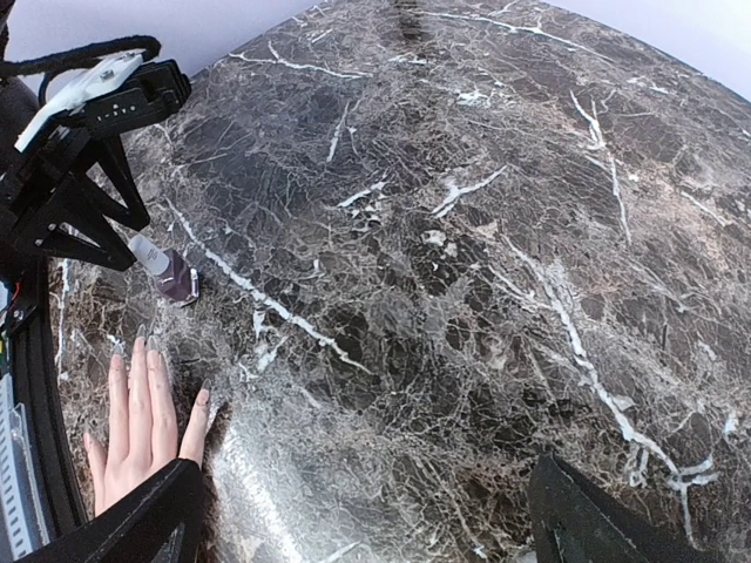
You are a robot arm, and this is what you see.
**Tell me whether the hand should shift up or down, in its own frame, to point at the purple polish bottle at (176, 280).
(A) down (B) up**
A

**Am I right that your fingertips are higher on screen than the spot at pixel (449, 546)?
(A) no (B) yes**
B

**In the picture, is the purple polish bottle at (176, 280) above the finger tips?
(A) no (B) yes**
B

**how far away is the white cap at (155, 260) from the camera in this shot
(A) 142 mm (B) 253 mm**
B

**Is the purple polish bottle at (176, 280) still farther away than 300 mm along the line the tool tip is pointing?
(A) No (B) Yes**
A

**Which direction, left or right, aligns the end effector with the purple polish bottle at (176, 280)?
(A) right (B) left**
B

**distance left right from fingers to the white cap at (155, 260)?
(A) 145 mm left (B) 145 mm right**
A

